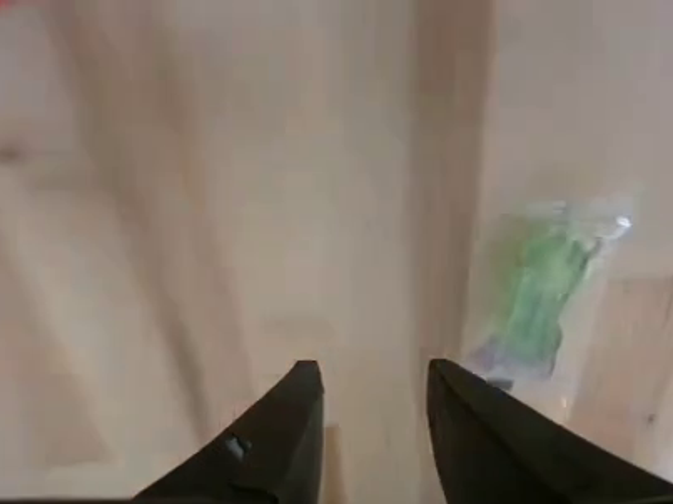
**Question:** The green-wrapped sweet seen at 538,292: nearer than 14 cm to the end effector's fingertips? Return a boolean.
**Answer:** true

